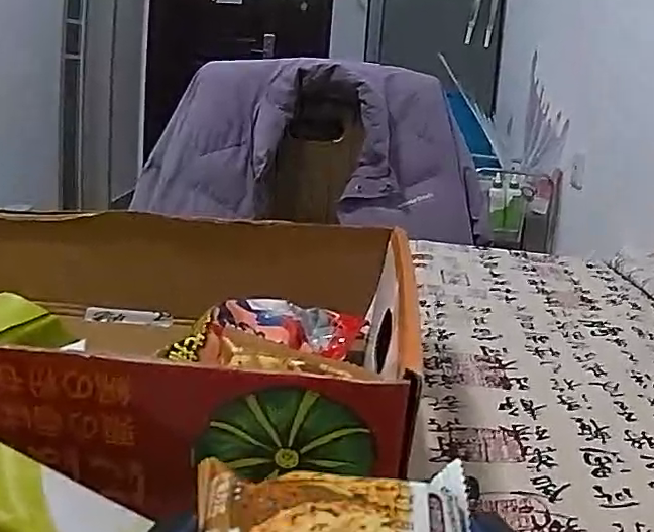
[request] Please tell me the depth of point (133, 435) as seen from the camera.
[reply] Roughly 229 mm.
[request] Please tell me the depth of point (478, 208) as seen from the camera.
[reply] Roughly 1283 mm.
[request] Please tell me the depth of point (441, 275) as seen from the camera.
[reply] Roughly 620 mm.
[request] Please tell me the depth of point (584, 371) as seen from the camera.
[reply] Roughly 426 mm.
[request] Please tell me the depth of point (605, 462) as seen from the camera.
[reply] Roughly 319 mm.
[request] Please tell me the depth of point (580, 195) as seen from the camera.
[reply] Roughly 1890 mm.
